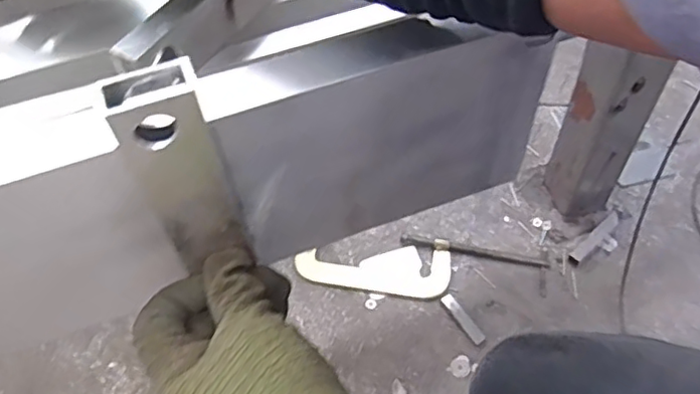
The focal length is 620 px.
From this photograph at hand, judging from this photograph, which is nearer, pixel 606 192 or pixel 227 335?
pixel 227 335

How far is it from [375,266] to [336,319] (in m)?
0.102

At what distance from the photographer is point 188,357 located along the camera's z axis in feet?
1.077

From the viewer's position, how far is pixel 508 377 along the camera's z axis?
0.599 metres

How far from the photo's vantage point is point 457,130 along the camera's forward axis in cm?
38.5

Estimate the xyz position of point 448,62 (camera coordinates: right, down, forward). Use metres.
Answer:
(0.052, -0.071, 0.329)

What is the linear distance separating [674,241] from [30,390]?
996 millimetres

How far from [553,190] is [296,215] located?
2.310 ft

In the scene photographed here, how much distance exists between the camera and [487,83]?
0.355 m

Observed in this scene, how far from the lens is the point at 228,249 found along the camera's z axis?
0.357 metres

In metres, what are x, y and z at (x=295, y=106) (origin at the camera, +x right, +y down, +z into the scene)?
(-0.028, -0.046, 0.316)

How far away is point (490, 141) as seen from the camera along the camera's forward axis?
0.403 m

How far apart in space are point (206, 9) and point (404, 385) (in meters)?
0.639

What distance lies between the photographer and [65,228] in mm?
332

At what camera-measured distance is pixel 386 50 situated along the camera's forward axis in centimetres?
32.6

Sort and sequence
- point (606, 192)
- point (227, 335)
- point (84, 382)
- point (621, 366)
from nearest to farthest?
point (227, 335)
point (621, 366)
point (84, 382)
point (606, 192)

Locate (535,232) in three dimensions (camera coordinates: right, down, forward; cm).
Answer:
(29.9, 5.7, 100.3)

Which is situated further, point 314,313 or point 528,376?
point 314,313

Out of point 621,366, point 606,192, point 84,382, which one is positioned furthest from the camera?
point 606,192

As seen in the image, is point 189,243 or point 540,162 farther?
point 540,162

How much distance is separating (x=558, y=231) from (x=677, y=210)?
7.98 inches

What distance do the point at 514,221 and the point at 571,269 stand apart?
0.117 m

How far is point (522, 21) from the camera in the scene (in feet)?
0.811
